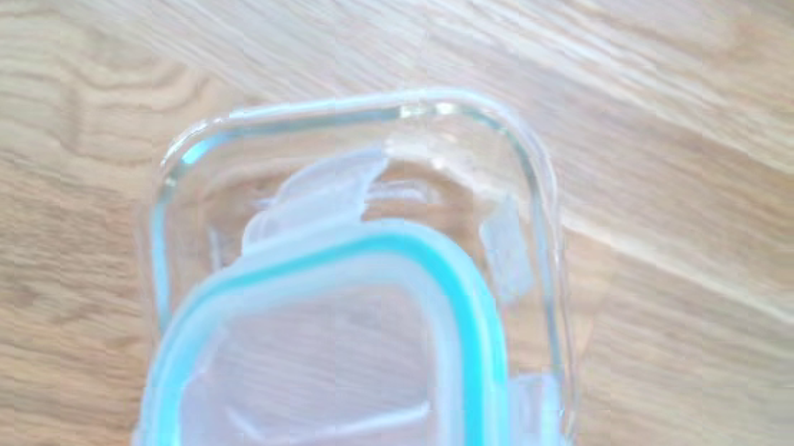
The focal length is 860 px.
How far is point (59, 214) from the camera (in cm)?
30.4
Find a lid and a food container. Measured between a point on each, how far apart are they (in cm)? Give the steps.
Lid: at (314, 396), depth ≈ 30.9 cm
Food container: at (361, 366), depth ≈ 30.9 cm
Offset across the image ≈ 2.0 cm
Depth offset = 30.9 - 30.9 = 0.0 cm
Total distance = sqrt(offset across the image^2 + depth offset^2) = sqrt(2.0^2 + 0.0^2) = 2.0 cm
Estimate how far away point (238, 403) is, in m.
0.31
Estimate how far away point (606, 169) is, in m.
0.32
